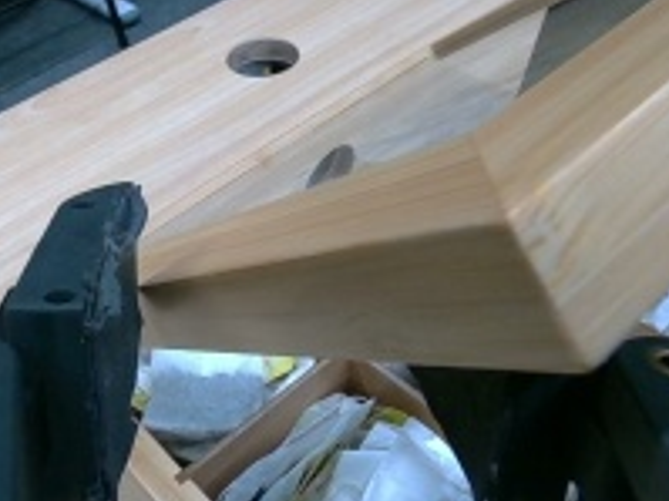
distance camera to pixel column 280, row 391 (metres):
0.225
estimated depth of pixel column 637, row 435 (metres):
0.073
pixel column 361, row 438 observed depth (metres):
0.222
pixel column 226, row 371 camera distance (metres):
0.243
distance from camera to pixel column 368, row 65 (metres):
0.495
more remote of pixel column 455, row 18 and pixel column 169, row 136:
pixel column 455, row 18
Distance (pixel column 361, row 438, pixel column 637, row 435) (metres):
0.156
